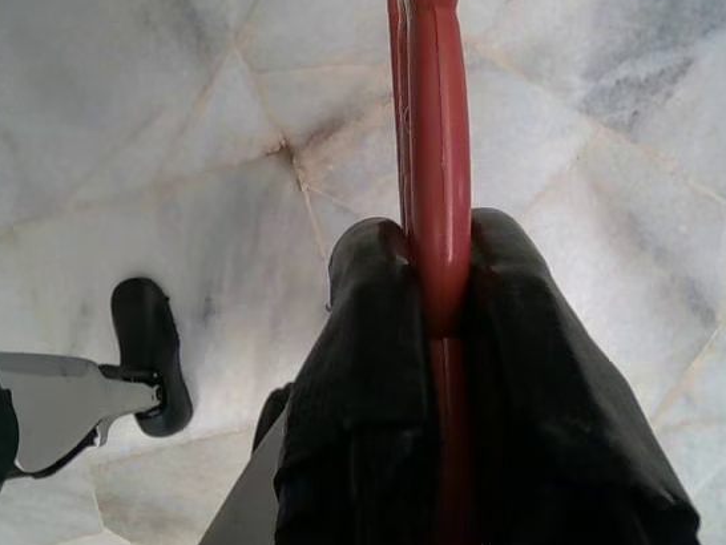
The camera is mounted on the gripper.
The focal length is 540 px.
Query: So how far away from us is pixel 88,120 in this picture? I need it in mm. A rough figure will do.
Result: 628
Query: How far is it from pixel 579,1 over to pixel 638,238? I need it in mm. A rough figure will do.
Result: 286
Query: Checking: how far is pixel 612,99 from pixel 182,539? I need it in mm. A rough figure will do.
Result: 751
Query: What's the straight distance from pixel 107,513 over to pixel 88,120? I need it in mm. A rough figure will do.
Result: 490
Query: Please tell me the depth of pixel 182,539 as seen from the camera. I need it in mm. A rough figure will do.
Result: 689
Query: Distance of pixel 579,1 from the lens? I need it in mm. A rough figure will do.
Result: 612
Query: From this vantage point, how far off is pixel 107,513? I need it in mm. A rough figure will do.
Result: 687
